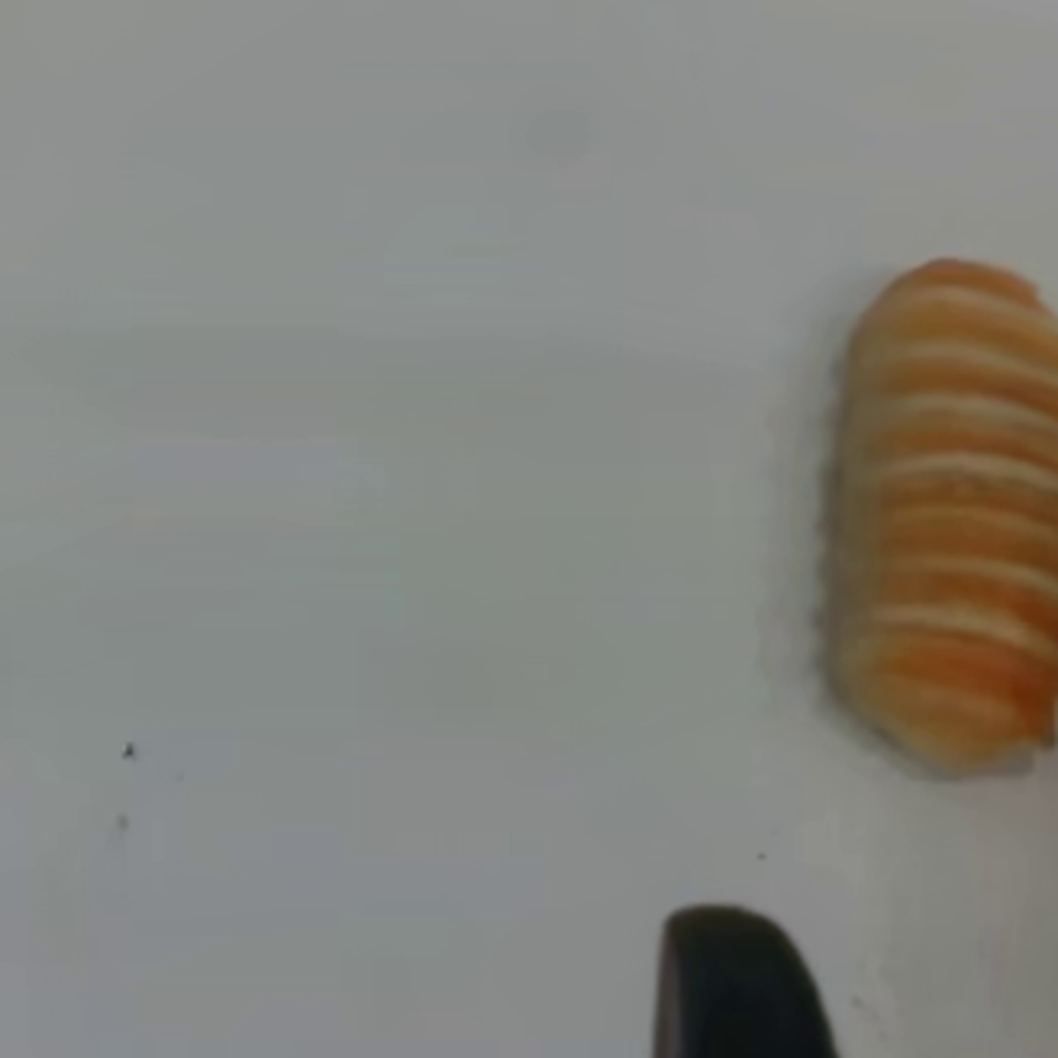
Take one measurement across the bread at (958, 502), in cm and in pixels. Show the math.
True size: about 14.4 cm
Edge pixels: (958, 262), (958, 772)
Size in the image = 772 - 262 = 510 px
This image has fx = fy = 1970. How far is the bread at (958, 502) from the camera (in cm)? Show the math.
Distance from the camera = focal length * true size / size in the image = 1970 * 14.4 / 510 = 55.6 cm
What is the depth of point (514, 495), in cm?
54.9
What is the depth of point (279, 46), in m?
0.624
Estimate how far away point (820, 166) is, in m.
0.603
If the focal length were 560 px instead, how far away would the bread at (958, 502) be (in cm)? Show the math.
Distance from the camera = focal length * true size / size in the image = 560 * 14.4 / 510 = 15.8 cm
